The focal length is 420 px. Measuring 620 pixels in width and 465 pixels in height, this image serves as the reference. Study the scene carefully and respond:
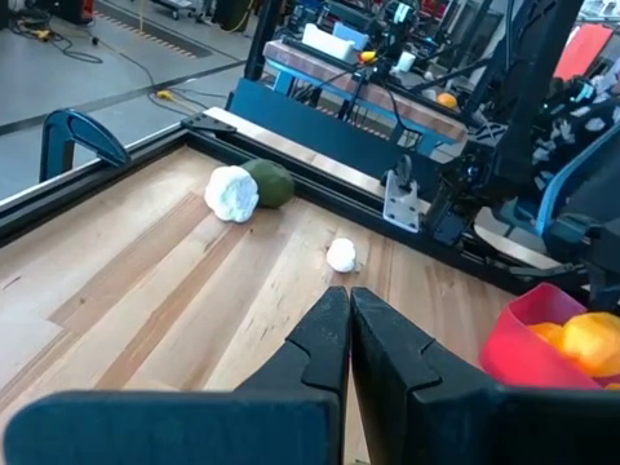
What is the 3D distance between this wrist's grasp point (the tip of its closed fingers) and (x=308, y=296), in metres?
0.290

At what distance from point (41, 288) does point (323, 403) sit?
1.065 ft

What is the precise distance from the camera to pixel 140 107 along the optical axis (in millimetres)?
2799

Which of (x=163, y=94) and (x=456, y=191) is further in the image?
(x=163, y=94)

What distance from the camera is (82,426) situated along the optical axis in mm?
35

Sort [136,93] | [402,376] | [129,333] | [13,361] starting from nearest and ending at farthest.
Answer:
1. [402,376]
2. [13,361]
3. [129,333]
4. [136,93]

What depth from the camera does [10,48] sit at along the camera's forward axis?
112.24 inches

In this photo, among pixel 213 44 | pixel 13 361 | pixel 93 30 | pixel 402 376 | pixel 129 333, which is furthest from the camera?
pixel 213 44

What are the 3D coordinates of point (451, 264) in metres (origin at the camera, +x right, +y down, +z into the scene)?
(0.188, 0.042, 0.552)

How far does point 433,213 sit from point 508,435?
534 millimetres

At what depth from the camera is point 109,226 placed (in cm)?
37.5

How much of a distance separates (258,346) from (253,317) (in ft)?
0.102

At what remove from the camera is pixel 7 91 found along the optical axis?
92.96 inches

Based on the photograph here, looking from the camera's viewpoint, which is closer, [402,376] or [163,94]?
[402,376]

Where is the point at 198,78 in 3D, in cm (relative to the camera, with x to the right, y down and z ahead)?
(-99.5, -137.7, 374.4)

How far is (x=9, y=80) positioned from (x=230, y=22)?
3.842 m

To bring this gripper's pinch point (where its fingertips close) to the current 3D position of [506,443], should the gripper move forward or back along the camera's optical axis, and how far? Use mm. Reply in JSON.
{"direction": "back", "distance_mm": 73}

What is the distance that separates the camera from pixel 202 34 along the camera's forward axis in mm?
5180

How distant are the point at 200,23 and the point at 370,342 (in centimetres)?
633.8

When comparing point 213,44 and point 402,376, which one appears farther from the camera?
point 213,44

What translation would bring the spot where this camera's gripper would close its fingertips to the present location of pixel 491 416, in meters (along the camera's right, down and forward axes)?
(0.006, -0.003, -0.071)

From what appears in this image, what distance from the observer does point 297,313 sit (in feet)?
1.221

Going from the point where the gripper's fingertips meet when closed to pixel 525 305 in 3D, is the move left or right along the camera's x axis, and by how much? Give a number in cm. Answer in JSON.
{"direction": "right", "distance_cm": 20.8}

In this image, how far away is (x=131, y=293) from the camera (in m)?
0.322

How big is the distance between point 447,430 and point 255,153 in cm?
57.9

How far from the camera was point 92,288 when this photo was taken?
1.023ft

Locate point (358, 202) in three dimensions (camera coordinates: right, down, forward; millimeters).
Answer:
(66, -41, 566)
